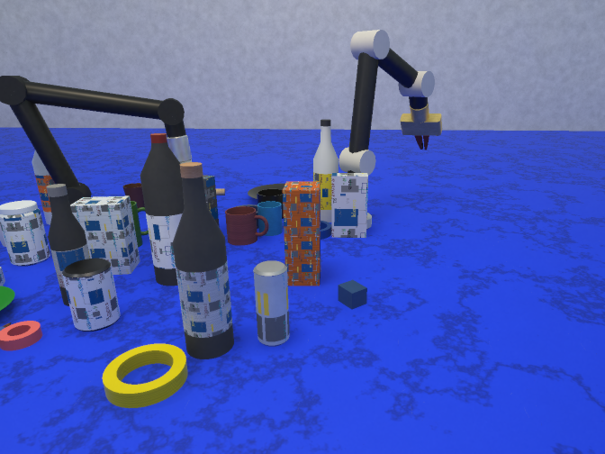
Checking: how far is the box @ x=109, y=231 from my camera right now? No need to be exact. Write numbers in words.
ninety-four centimetres
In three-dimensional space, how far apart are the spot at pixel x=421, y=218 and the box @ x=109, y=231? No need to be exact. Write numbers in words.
eighty-seven centimetres
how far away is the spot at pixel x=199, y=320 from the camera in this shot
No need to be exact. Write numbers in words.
sixty-five centimetres
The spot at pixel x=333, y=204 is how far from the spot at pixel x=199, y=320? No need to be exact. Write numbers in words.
fifty-seven centimetres
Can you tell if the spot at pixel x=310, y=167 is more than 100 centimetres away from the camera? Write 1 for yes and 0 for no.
1
